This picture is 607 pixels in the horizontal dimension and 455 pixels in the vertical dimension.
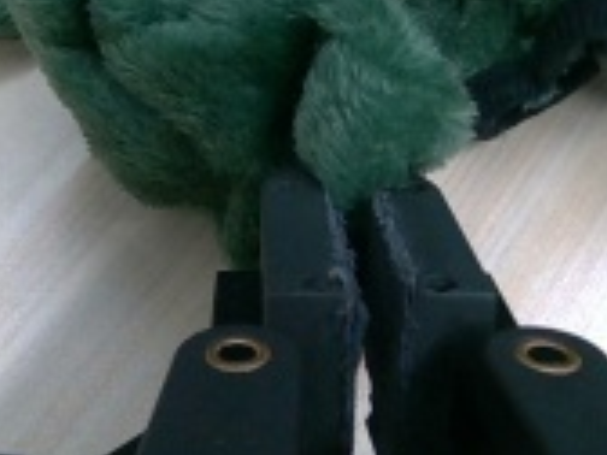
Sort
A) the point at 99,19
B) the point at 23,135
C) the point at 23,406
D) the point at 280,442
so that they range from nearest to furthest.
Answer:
the point at 280,442 → the point at 99,19 → the point at 23,406 → the point at 23,135

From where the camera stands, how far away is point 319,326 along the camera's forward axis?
0.08 metres

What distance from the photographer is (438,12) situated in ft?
0.55

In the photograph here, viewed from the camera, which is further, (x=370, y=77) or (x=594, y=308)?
(x=594, y=308)

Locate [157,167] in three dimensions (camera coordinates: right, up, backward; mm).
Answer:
(-25, 10, -133)

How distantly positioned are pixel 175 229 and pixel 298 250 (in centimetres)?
8.5

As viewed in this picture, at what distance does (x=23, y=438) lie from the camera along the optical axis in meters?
0.15

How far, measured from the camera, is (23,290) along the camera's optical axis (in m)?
0.16

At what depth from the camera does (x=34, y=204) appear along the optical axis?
0.537 ft

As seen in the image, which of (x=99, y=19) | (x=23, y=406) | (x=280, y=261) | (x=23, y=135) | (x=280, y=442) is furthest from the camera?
(x=23, y=135)

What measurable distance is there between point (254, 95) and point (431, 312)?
41 millimetres

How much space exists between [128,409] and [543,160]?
10.9 centimetres

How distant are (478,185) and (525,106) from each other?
2.1cm

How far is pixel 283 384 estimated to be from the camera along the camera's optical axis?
6.8 cm

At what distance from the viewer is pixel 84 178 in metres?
0.17

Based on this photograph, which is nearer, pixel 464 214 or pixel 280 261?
pixel 280 261

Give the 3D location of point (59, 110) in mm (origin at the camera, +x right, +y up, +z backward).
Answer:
(-55, 26, -173)

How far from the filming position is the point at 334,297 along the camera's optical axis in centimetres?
7.9

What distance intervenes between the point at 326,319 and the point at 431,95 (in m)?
0.03

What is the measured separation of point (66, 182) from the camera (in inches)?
6.56

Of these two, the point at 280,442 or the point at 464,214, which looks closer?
the point at 280,442

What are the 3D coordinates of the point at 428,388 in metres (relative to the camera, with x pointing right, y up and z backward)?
(0.013, -0.016, -0.082)
